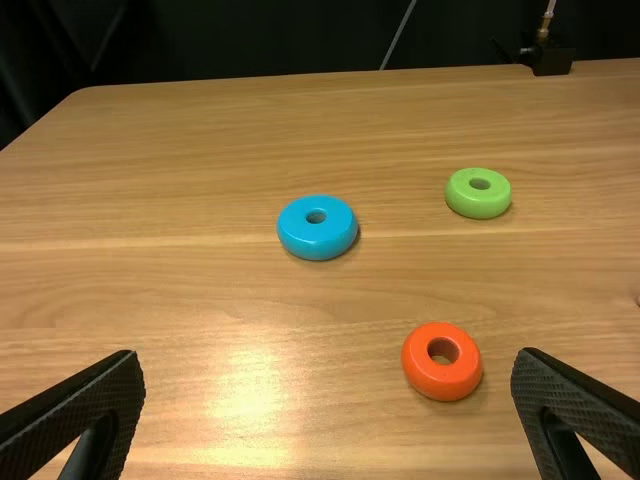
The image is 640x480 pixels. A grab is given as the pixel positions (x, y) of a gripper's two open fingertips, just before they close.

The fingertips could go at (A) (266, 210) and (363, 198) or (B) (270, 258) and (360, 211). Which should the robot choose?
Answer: B

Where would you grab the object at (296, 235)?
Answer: [[265, 238], [370, 228]]

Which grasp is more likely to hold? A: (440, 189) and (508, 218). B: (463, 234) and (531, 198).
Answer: A

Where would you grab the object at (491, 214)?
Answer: [[432, 190], [523, 208]]

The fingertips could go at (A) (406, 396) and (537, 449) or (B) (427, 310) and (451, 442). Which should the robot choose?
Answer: B

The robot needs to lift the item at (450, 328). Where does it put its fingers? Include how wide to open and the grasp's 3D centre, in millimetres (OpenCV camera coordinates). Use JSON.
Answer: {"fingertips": [[384, 348], [499, 390]], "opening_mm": 64, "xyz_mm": [65, 73, 219]}

